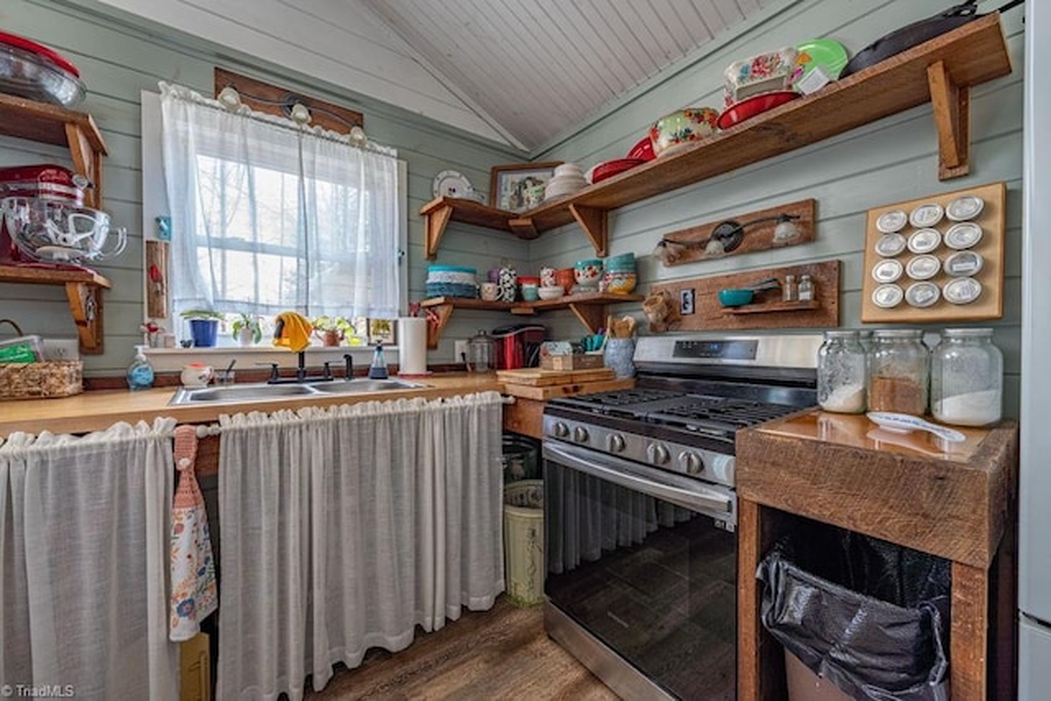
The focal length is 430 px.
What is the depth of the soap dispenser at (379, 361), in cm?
212.3
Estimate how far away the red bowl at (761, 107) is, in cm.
139.6
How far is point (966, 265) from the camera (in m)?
1.123
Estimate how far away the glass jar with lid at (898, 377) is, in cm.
112.3
